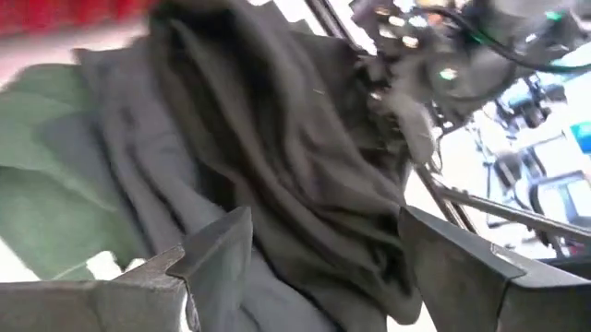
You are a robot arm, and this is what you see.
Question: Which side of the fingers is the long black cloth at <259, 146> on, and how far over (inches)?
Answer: 1.7 in left

